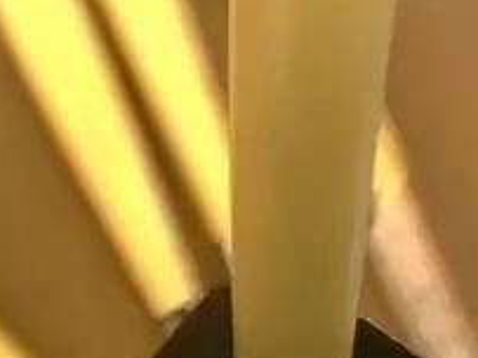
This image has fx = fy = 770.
The distance between the lens and the yellow-handled utensil at (307, 104) is 5.8 cm.
The distance from the camera to point (406, 201) comes out to 20.5 cm.
Of the pair point (31, 197) and point (422, 192), the one farther out is point (422, 192).
In camera coordinates, point (443, 48) has a depth of 21.5 cm.
Point (476, 92) sits deeper in the scene than point (125, 245), by 4.2 cm.
